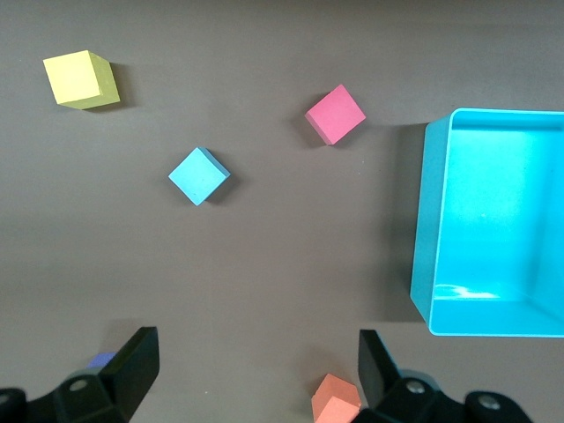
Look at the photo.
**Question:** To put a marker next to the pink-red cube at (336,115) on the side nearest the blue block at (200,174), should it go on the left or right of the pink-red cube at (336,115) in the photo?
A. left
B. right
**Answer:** A

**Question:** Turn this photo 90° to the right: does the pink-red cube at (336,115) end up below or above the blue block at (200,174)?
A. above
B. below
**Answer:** B

